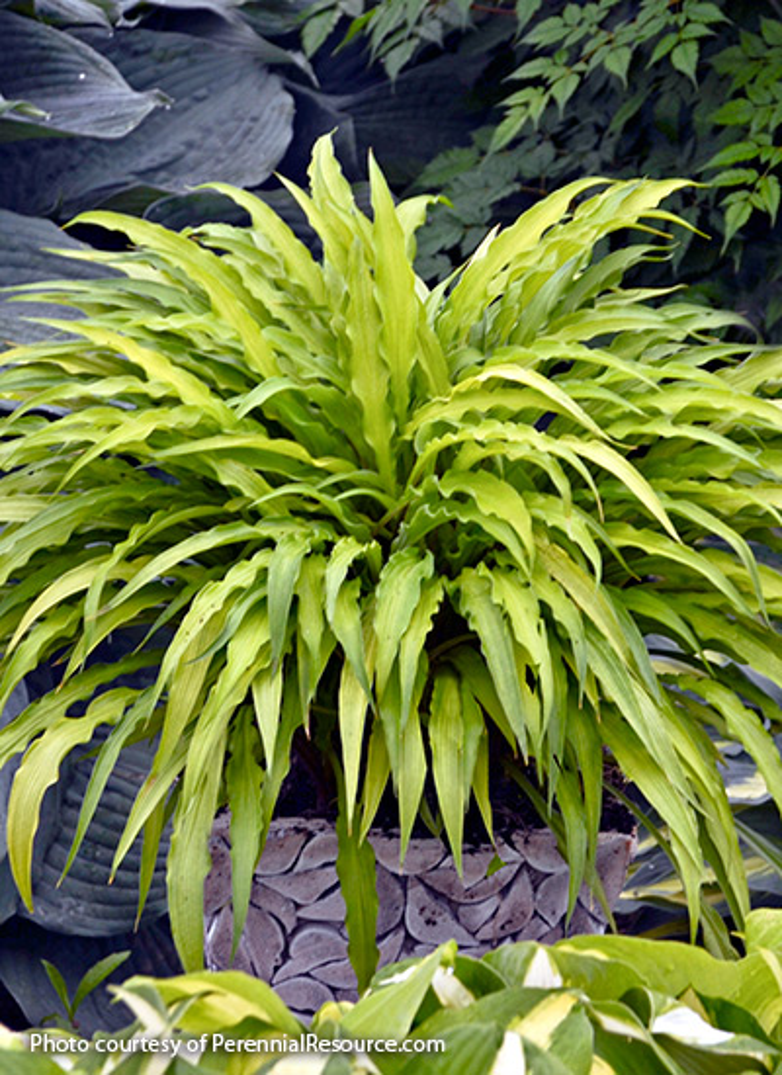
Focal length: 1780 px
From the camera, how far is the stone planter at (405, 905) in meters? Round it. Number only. 1.3
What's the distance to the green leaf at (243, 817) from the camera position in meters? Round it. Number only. 1.2
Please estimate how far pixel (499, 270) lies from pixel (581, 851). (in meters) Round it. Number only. 0.5
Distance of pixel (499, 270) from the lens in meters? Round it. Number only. 1.4
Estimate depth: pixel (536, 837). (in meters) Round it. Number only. 1.3
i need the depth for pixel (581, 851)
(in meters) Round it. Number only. 1.2
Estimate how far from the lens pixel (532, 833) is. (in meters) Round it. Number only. 1.3
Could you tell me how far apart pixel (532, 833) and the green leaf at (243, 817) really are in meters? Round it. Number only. 0.2
